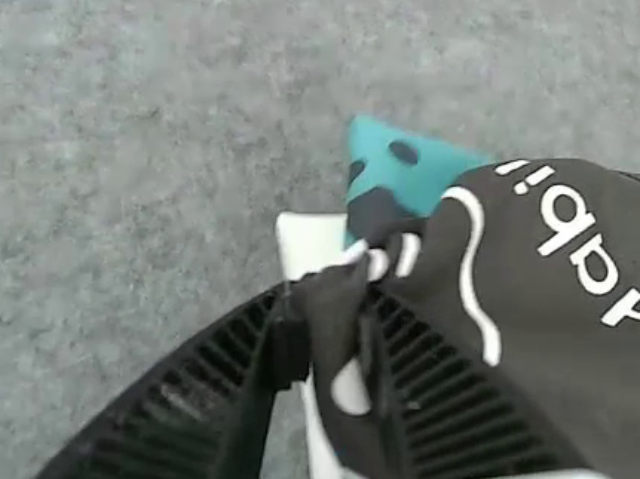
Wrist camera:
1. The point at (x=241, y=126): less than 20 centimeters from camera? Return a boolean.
False
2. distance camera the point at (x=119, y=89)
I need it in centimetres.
27.3
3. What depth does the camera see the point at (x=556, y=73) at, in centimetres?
38.8
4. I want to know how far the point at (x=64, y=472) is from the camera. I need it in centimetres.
8.7
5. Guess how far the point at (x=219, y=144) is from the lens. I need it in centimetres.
27.9
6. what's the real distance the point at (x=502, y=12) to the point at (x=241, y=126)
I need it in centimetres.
20.0
